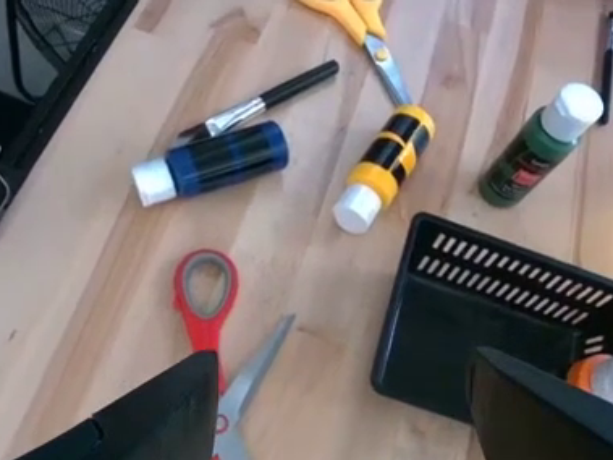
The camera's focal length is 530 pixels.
forward reach from fingertips to the red scissors seen at (207, 332) (millimetres) = 187
the red scissors seen at (207, 332) left-right offset from the jaws (millimetres) = left 68
